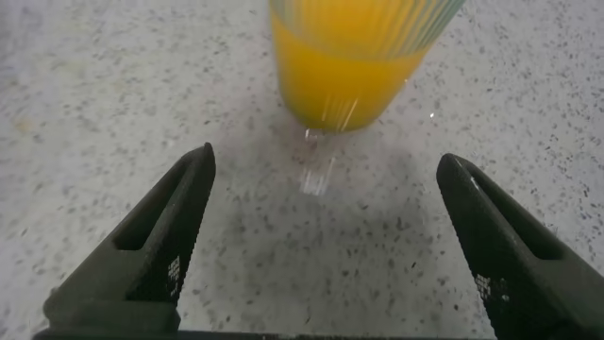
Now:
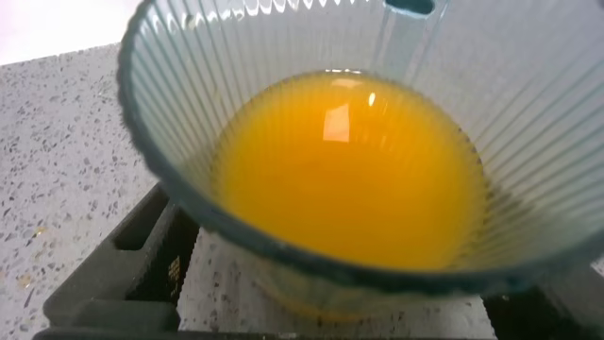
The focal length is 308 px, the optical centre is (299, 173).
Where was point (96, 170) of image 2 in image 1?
[161, 18]
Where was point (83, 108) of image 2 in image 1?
out of view
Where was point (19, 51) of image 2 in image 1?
out of view
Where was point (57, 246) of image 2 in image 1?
[137, 67]
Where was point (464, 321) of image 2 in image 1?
[423, 142]
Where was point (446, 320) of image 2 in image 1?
[411, 140]
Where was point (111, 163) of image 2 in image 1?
[172, 14]
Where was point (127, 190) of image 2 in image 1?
[186, 35]
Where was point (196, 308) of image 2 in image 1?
[239, 114]
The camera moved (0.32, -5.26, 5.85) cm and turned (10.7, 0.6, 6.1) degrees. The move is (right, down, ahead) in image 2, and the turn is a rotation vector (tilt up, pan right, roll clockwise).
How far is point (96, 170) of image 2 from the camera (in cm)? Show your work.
Match in image 1: (161, 18)
Lens distortion: small
Corrected for the turn = (161, 18) rotated by (-10.7, -0.6, -6.1) degrees = (155, 98)
Disparity in y = 98 - 170 = -72 px
Pixels from centre = 98 - 173 = -75 px
Depth = (focal length * move down - pixels from centre * move ahead) / disparity = (308 * (-5.26) - (-75) * 5.85) / (-72) = (-1620.08 - (-438.75)) / (-72) = -1181.33 / (-72) = 16.4 cm
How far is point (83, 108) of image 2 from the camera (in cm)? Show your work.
Match in image 1: out of view, so can't triangulate
Depth by eye ≈ 18.4 cm
